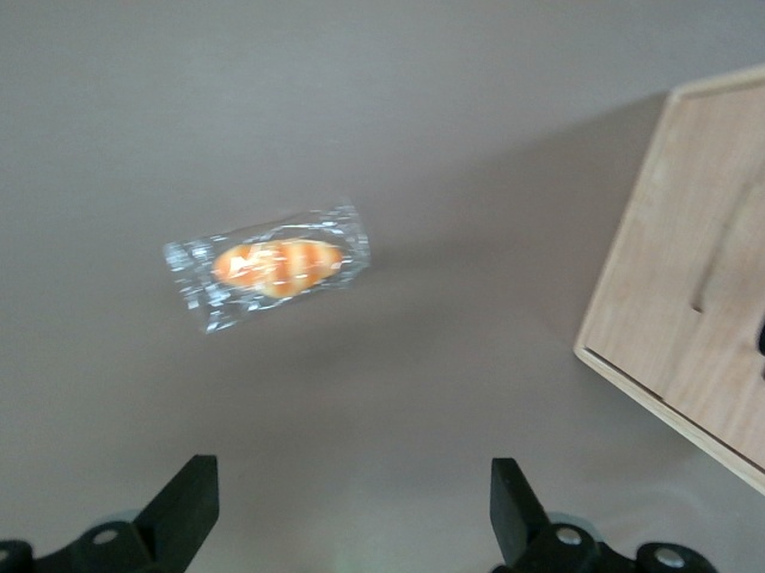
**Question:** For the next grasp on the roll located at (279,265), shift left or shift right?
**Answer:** left

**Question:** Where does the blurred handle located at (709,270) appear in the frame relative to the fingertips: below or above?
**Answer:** In the frame, the blurred handle located at (709,270) is above the fingertips.

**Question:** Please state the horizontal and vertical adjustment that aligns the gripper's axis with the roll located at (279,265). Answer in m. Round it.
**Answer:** The sideways and vertical offset from the gripper's axis to the roll located at (279,265) is 0.09 meters to the left and 0.03 meters up.

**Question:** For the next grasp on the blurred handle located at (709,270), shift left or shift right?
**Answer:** right

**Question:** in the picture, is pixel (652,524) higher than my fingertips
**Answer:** No.

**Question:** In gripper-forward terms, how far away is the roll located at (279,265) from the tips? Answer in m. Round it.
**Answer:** About 0.30 meters.

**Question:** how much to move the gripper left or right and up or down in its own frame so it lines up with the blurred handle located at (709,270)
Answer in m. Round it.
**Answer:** Go 0.31 meters to the right and 0.03 meters up.

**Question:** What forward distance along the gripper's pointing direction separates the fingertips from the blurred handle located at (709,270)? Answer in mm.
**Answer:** I'd say 261 millimeters.

